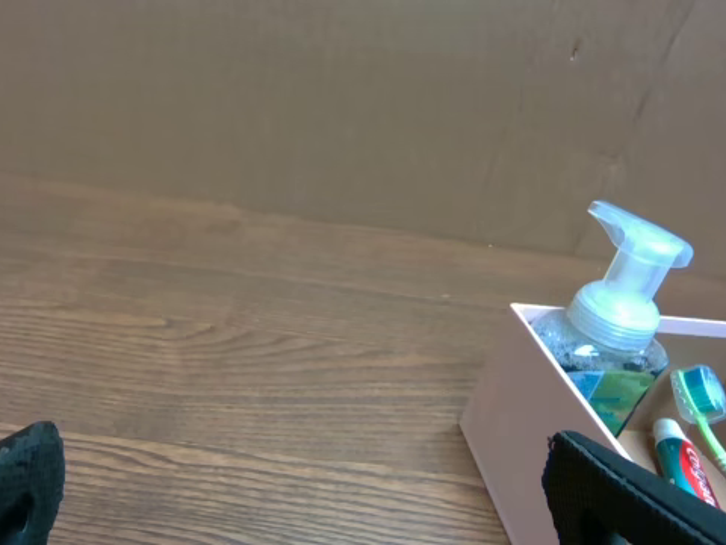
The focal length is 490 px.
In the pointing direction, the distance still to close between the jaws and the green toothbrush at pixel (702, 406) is 17 cm.
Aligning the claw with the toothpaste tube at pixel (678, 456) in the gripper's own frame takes 24 cm right and 17 cm down.
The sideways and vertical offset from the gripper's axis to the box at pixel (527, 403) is 12 cm right and 11 cm down.
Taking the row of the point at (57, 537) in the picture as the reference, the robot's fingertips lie above it.
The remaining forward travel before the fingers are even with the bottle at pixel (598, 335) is 15 cm.
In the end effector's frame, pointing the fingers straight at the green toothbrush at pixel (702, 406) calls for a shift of 25 cm right and 14 cm down.
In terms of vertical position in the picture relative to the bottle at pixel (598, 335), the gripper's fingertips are further down.
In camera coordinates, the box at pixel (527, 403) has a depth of 27 cm.
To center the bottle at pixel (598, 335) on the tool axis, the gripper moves 15 cm right and 7 cm down.
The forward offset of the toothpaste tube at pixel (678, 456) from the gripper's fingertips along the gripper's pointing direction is 16 cm.
